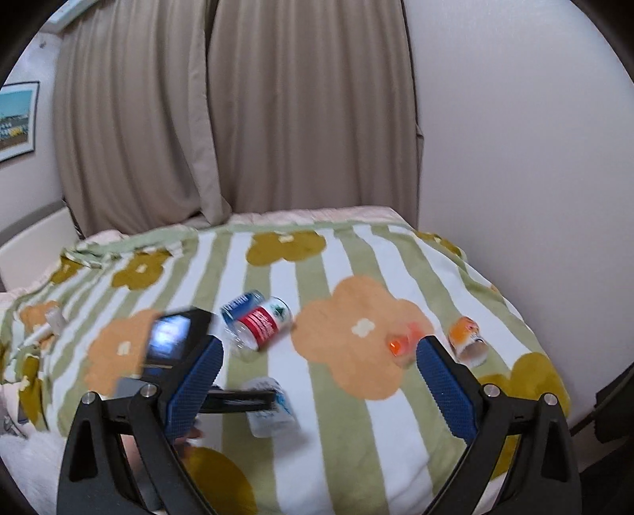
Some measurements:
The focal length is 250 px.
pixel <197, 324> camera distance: 20.0 cm
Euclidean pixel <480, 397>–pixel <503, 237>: 73.5 cm
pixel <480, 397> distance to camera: 6.2 cm
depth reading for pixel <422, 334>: 38.2 cm
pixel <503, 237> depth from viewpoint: 58.2 cm
